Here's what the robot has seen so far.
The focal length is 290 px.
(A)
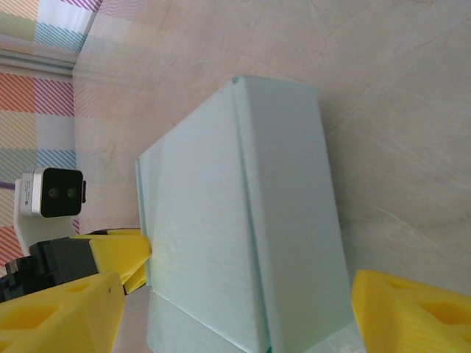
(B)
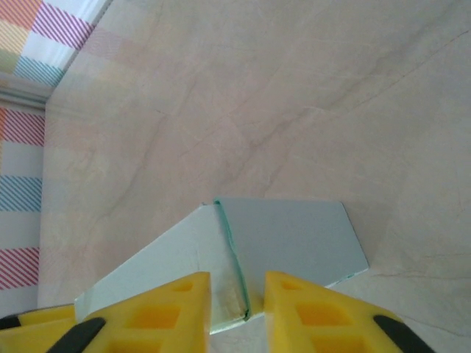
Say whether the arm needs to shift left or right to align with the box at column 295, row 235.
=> right
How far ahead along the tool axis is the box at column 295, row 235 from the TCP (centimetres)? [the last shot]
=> 3.4
